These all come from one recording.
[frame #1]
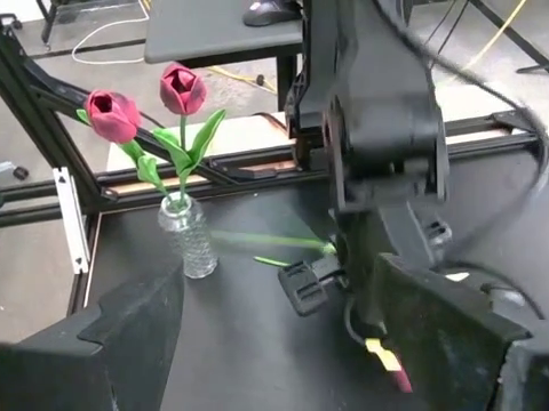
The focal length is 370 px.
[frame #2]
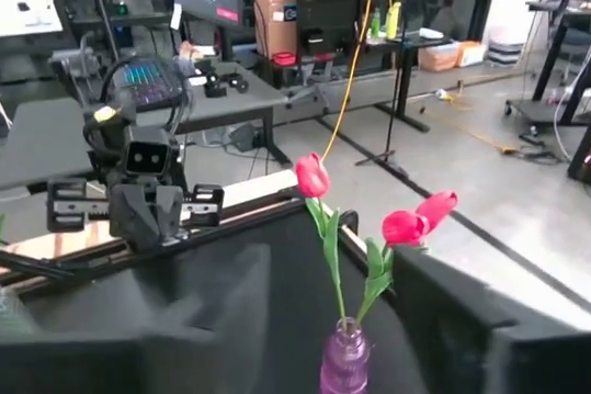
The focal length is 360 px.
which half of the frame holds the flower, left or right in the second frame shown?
right

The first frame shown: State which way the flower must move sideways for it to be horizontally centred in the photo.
right

